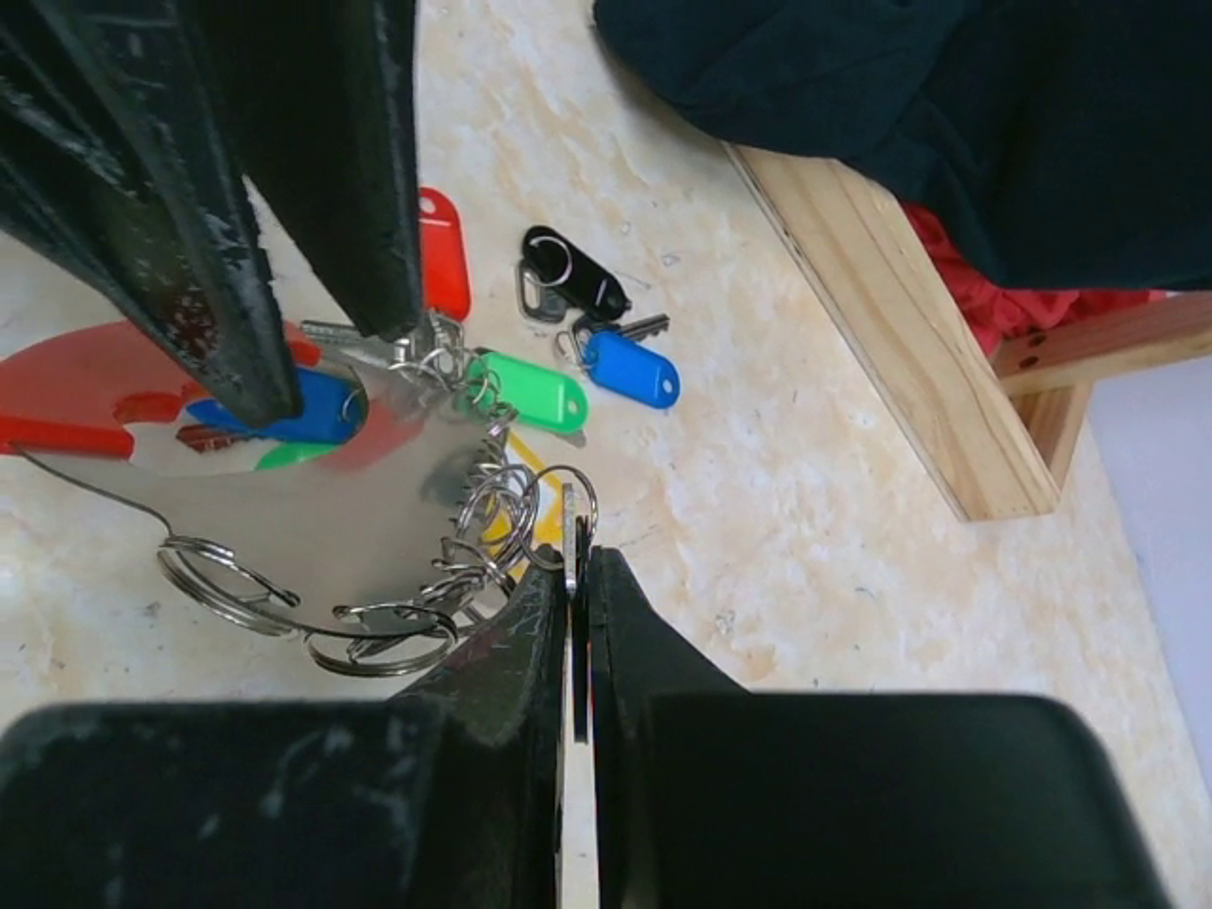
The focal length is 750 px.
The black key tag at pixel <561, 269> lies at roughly 27.4 cm from the camera.
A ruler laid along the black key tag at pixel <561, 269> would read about 4.7 cm.
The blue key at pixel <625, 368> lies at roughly 28.6 cm from the camera.
